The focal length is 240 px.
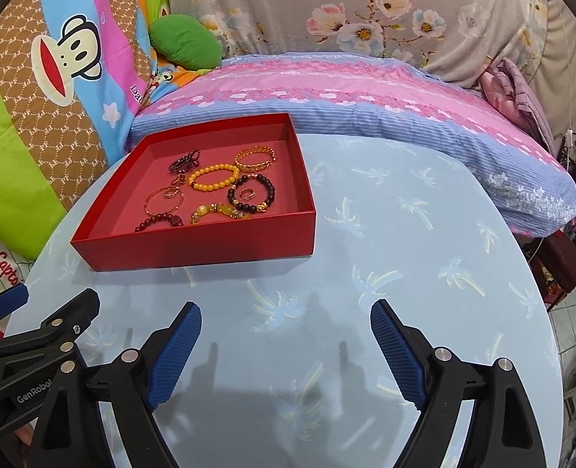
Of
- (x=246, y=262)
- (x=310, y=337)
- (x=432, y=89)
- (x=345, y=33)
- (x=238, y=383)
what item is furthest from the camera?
(x=345, y=33)

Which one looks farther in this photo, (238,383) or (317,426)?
(238,383)

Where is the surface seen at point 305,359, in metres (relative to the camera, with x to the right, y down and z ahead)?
(0.012, 0.086, 0.154)

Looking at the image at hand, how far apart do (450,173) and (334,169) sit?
0.623 ft

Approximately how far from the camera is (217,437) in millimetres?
114

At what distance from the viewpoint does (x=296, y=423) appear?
12.2 centimetres

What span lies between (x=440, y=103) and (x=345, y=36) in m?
0.634

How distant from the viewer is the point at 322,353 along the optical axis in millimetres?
156

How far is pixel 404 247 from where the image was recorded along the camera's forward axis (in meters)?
0.217

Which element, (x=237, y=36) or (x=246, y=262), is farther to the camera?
(x=237, y=36)

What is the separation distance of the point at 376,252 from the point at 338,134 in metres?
0.254

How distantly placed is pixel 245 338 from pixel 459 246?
0.226 m

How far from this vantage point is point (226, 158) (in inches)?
13.58

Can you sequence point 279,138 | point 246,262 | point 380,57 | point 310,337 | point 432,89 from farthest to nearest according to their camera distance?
point 380,57, point 432,89, point 279,138, point 246,262, point 310,337

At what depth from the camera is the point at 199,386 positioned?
140mm

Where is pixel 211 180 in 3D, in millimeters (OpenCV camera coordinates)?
(-101, -70, 306)

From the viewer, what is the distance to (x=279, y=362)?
0.502ft

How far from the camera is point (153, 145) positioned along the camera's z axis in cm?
34.8

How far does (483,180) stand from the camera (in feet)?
1.252

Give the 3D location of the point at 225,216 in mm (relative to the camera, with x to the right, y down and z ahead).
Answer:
(-66, -19, 254)

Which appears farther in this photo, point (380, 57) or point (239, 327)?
point (380, 57)

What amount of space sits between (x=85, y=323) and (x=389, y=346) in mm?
154

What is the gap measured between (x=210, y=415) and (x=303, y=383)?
0.224 ft
